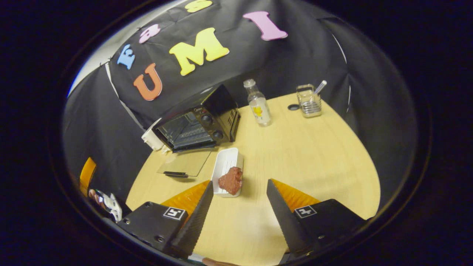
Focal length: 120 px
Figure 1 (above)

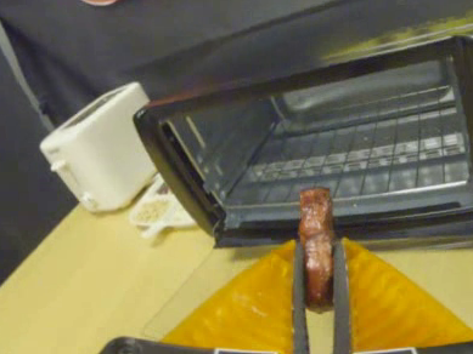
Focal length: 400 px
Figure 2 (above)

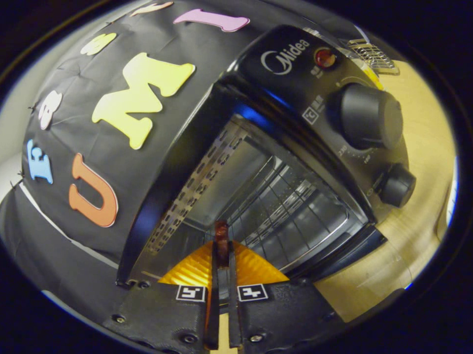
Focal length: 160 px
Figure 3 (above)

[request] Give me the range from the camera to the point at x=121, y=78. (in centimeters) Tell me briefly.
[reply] Around 34.5 centimeters.
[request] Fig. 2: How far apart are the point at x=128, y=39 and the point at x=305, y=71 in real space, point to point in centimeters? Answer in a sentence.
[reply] The distance is about 61.0 centimeters.
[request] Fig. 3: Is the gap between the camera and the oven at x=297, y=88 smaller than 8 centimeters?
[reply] yes
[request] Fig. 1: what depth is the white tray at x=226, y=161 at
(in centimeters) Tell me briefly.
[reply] Close to 37.4 centimeters.
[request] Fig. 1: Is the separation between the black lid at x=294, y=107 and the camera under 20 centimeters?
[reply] no
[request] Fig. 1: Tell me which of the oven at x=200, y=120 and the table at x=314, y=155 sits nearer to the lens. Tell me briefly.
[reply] Should be the table.
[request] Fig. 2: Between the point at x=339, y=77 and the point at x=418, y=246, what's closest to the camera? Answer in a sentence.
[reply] It looks like the point at x=339, y=77 is nearer.
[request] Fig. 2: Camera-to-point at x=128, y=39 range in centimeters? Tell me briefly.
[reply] Roughly 75.2 centimeters.
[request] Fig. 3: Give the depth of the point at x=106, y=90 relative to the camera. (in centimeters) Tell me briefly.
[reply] About 34.7 centimeters from the camera.
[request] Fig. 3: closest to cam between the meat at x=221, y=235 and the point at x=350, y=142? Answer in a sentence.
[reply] That would be the point at x=350, y=142.
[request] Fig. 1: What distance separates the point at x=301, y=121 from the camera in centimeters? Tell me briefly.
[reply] Depth: 40.5 centimeters.
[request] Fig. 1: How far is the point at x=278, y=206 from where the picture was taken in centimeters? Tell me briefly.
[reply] Around 9.2 centimeters.
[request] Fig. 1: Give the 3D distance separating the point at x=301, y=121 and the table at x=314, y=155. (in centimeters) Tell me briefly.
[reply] Roughly 18.5 centimeters in a straight line.
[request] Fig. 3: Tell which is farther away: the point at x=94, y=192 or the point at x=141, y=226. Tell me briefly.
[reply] The point at x=94, y=192.
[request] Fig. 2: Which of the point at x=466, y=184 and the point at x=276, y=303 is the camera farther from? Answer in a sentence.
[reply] My answer is the point at x=466, y=184.
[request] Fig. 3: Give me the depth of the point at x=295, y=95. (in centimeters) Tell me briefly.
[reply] Approximately 5.3 centimeters.
